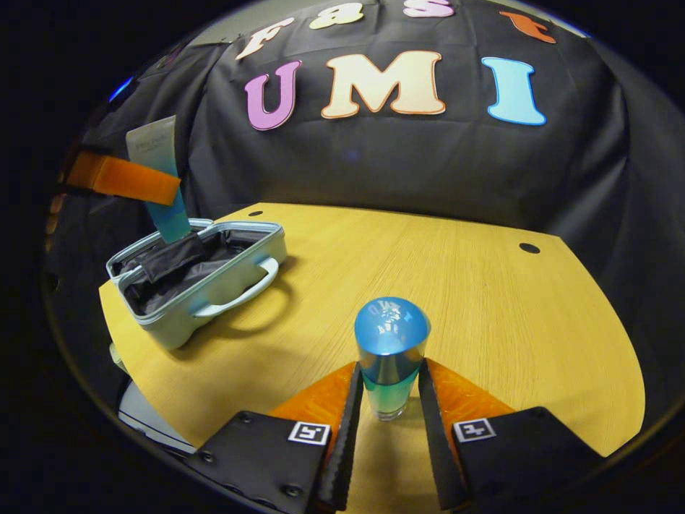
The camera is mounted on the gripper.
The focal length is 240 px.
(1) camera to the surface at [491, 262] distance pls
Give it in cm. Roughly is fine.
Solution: About 43 cm
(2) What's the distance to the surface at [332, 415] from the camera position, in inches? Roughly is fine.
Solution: About 3 in
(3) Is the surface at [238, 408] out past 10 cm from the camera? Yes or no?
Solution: Yes
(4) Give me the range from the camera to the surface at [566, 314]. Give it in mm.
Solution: About 251 mm
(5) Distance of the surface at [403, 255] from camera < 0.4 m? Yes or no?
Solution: No
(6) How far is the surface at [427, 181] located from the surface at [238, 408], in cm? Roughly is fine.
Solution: About 76 cm
